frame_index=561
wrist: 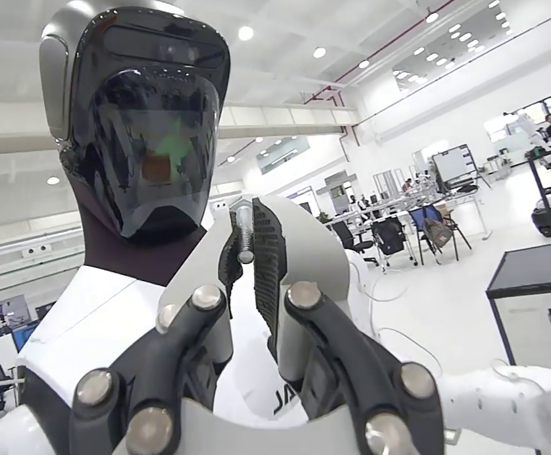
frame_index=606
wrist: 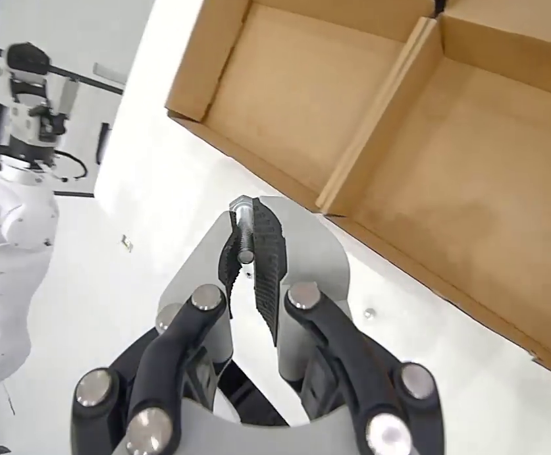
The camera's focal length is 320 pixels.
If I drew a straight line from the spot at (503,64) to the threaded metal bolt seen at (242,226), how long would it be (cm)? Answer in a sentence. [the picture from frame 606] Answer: I get 31.1 centimeters.
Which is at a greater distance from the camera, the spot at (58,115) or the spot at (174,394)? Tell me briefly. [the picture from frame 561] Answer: The spot at (58,115), I'd say.
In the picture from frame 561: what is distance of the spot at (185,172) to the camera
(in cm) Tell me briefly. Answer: 31.0 centimeters or so.
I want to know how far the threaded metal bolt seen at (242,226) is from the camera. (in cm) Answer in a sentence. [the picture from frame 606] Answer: I'd estimate 12.5 centimeters.
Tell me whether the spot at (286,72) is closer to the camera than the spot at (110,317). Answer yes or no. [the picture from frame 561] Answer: no
